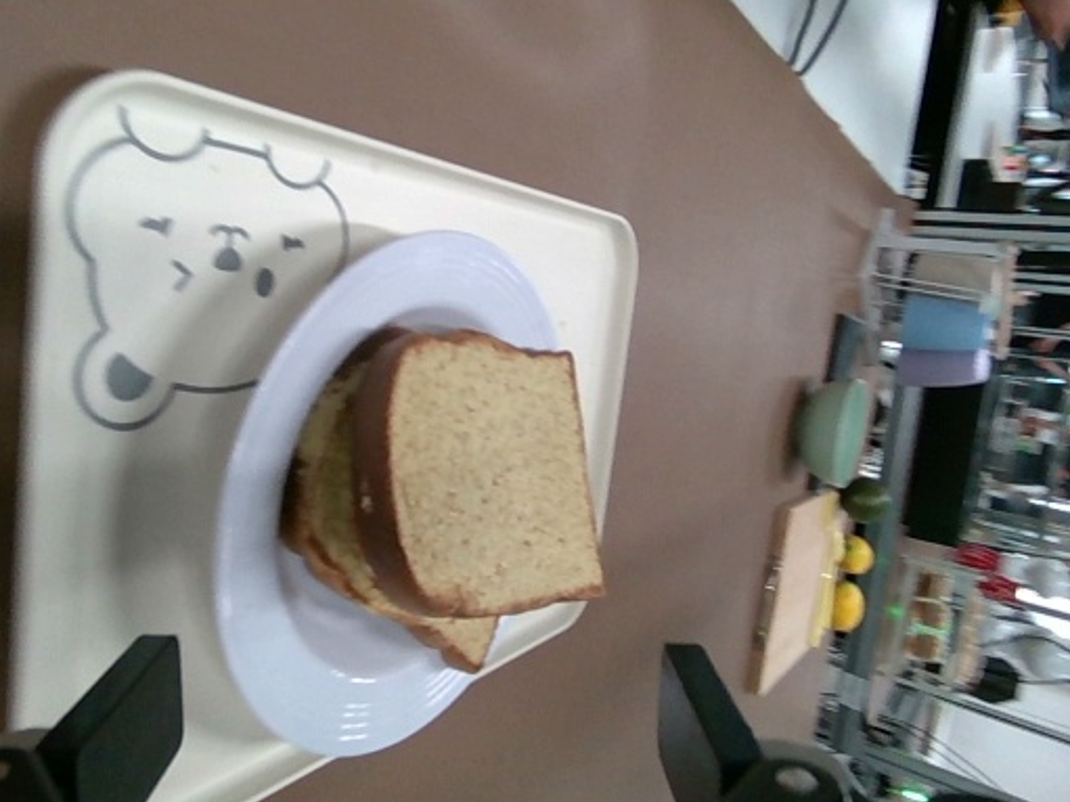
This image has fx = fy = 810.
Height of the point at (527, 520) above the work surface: 7.6 cm.
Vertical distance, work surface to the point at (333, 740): 3.1 cm.
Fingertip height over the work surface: 14.8 cm.
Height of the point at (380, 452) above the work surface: 5.9 cm.
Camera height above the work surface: 24.2 cm.
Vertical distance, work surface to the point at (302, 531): 2.2 cm.
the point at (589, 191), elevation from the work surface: 0.0 cm.
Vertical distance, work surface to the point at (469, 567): 7.9 cm.
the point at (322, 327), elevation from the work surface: 3.3 cm.
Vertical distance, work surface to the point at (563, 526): 7.9 cm.
